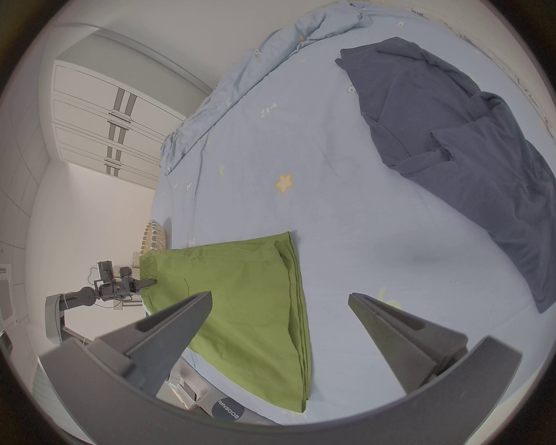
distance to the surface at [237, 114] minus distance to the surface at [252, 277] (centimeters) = 19.4
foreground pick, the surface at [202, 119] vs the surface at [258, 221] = surface at [258, 221]
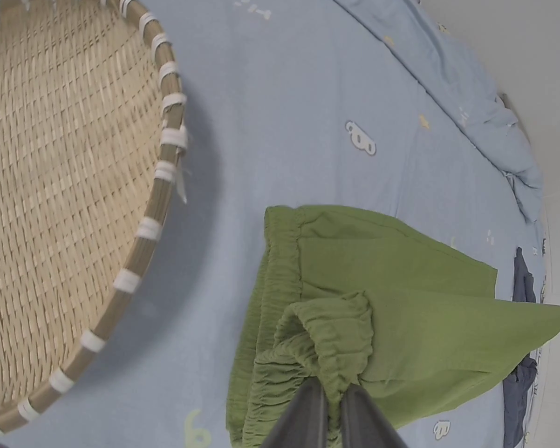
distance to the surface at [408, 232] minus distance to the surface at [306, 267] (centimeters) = 7.2
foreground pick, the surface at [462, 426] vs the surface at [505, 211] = surface at [462, 426]
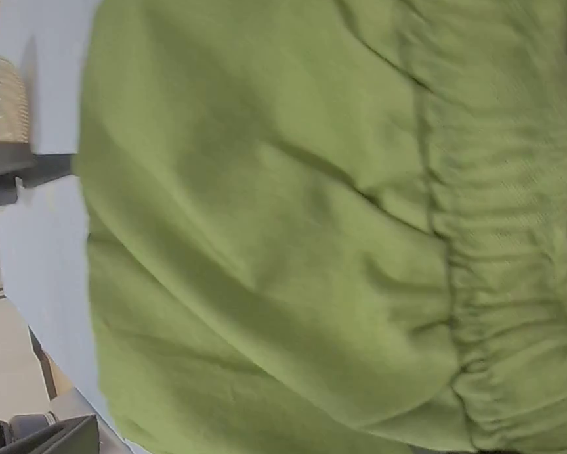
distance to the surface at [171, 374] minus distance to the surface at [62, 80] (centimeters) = -20.1
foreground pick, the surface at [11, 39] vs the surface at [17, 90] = surface at [17, 90]
